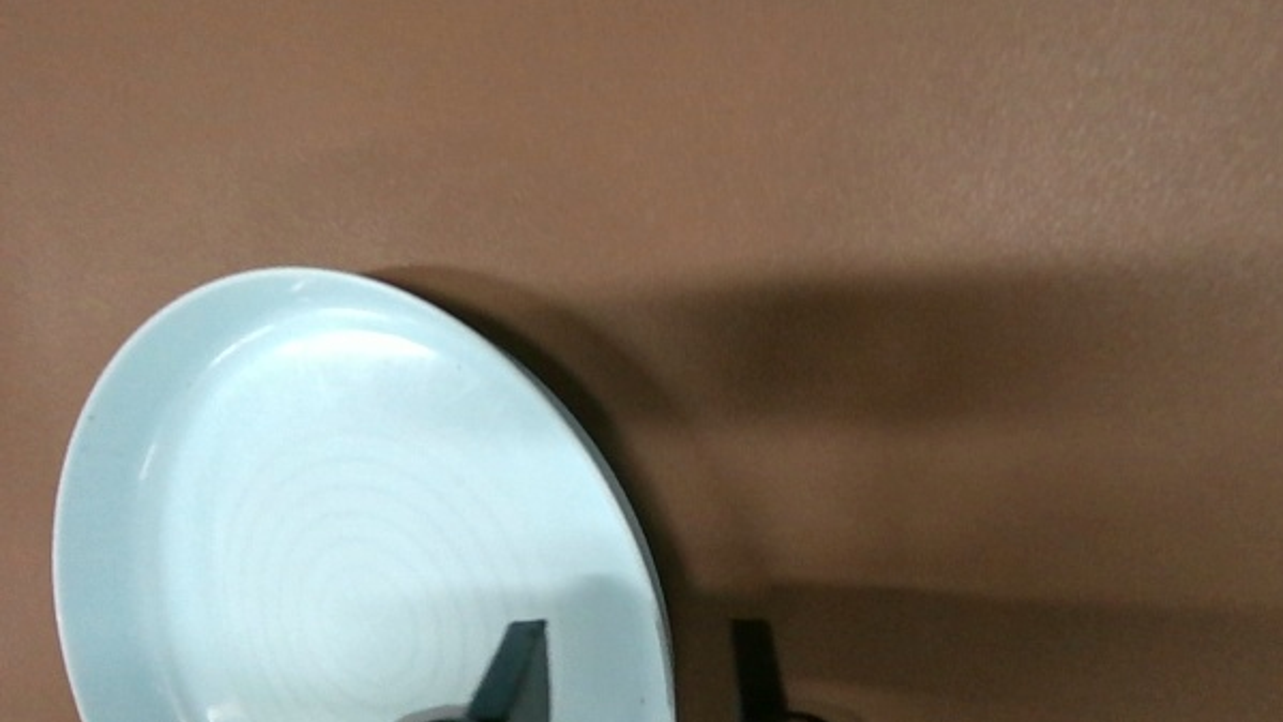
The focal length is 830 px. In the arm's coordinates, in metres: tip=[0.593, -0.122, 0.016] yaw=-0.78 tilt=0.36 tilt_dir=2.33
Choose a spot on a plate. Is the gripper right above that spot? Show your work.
Plate: at (322, 489)
Going straight down, the gripper lands at: (669, 629)
Gap right in the picture ≈ -0.098 m
Gap up in the picture ≈ 0.022 m
Picture right, in the arm's axes = (cos(yaw), sin(yaw)) = (cos(-0.78), sin(-0.78)) = (0.711, -0.703)
Picture up, in the arm's axes = (-sin(yaw), cos(yaw)) = (0.703, 0.711)
Move = gap right · picture right + gap up · picture up = -0.098 · (0.711, -0.703) + 0.022 · (0.703, 0.711) = (-0.054, 0.085) m
New position = tip + move = (0.593, -0.122) + (-0.054, 0.085) = (0.539, -0.037) m
Length of the move = √((-0.054)² + 0.085²) = 0.101 m
Lined up (within 0.02 m)? 0.101 ≥ 0.02, so no
